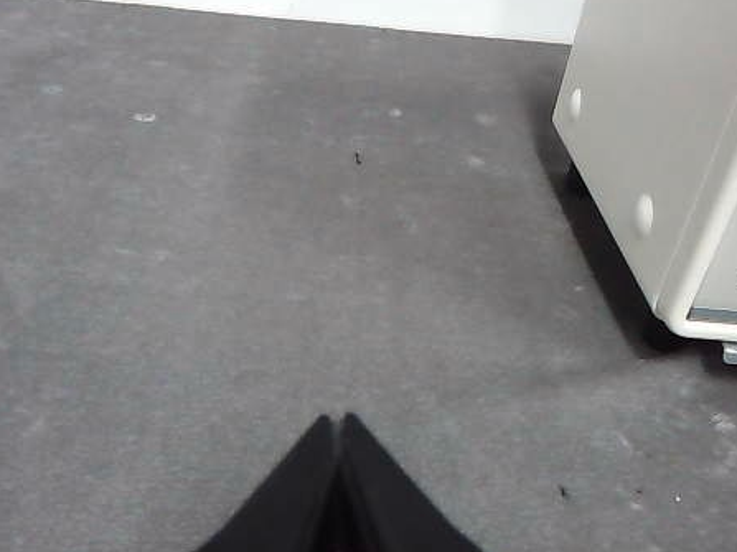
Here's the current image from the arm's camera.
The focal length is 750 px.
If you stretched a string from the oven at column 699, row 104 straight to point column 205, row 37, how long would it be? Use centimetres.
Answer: 45.6 cm
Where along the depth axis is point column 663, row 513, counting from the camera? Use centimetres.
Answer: 27.0 cm
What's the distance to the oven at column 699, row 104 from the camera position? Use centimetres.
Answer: 29.3 cm
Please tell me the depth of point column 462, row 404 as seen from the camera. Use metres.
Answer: 0.303 m
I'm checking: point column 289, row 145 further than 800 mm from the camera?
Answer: no
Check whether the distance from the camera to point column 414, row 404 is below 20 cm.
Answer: no
